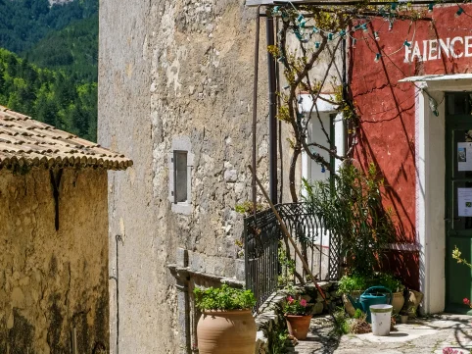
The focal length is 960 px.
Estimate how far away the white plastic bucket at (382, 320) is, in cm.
975.8
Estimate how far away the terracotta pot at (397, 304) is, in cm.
1046.9
